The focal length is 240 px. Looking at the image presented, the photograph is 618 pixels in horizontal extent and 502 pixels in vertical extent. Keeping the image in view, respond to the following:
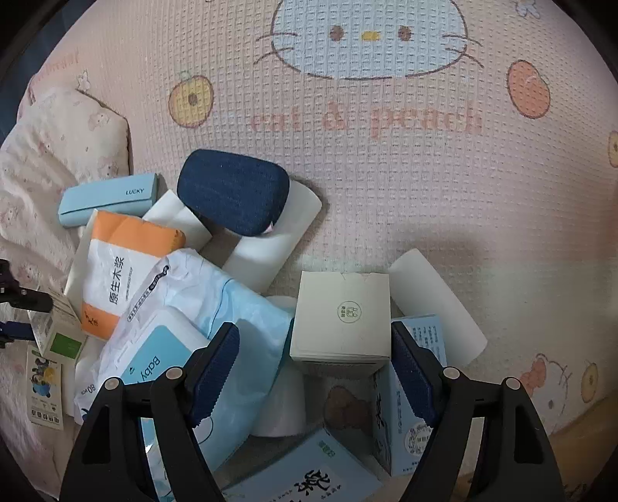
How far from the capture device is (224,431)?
90 millimetres

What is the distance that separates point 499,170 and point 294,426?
26.3 centimetres

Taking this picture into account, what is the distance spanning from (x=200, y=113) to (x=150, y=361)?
21.1 cm

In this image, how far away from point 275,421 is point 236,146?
21.6 cm

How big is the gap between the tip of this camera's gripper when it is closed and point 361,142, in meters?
0.146

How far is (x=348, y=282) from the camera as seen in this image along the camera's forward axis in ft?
0.375

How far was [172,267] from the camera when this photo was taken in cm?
12.5

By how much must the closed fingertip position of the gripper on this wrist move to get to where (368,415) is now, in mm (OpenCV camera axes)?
(42, 78, 15)

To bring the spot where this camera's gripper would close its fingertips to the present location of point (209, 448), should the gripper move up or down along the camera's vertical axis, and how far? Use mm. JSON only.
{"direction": "down", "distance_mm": 55}

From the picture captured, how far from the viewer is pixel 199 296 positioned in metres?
0.118

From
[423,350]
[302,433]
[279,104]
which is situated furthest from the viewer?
[279,104]

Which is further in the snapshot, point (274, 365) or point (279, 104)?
point (279, 104)

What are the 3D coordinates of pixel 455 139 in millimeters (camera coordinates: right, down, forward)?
(124, -102, 154)

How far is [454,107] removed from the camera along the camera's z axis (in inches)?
5.48

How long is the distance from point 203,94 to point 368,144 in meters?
0.160

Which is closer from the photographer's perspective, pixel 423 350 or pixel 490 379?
pixel 423 350

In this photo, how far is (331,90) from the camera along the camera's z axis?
0.154 meters

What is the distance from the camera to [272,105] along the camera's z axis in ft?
0.549

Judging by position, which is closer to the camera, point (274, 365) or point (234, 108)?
point (274, 365)

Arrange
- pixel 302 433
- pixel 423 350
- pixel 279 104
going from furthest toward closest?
pixel 279 104
pixel 302 433
pixel 423 350

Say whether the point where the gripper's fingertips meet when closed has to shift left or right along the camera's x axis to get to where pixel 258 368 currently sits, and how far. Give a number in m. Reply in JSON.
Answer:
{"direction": "left", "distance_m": 0.026}

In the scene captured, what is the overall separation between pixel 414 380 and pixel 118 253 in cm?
19.7

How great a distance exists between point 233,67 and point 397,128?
5.99 inches

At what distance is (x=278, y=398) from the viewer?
0.117m

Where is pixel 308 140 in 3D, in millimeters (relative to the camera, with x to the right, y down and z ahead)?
(-1, -100, 180)

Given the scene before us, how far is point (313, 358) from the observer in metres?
0.096

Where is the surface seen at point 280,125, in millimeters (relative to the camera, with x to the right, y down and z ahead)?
(-24, -114, 176)
